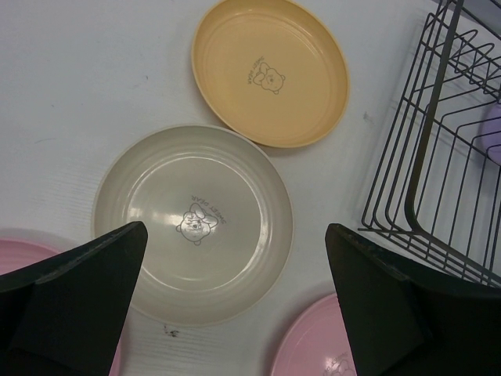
<question>how far to the cream plate at 196,219 from the fingertips</question>
<answer>roughly 6.9 in</answer>
<question>Report the distance the yellow-orange plate at 270,70 lies ahead of the fingertips along the gripper's heading.</question>
<answer>roughly 10.9 in</answer>
<question>Is the target, the rack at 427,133, left or right of where the fingers are?</question>
<answer>right</answer>
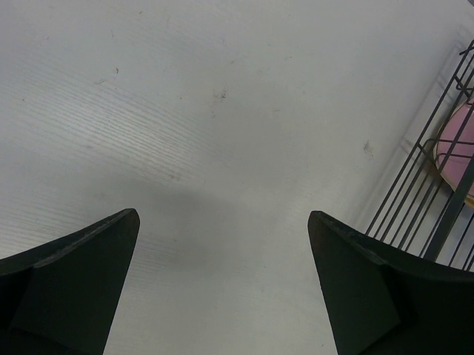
<question>how far to the pink plate at 461,149 from the fingertips</question>
<answer>roughly 14.8 in</answer>
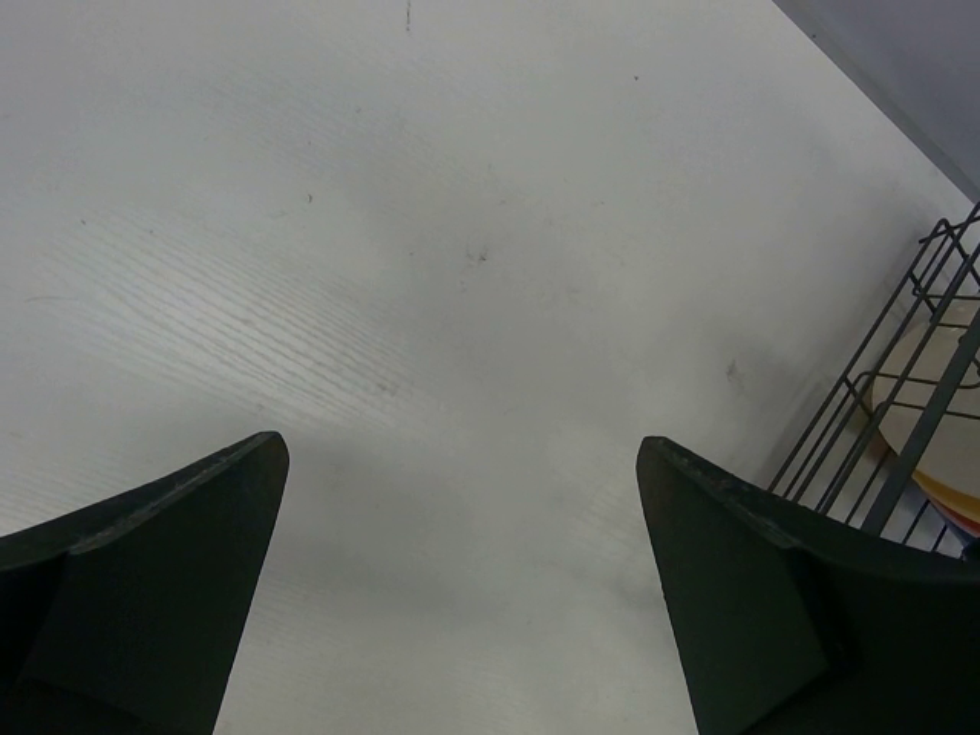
<question>how far to the dish rack at 888,415 from the fingertips</question>
<answer>roughly 15.9 in</answer>
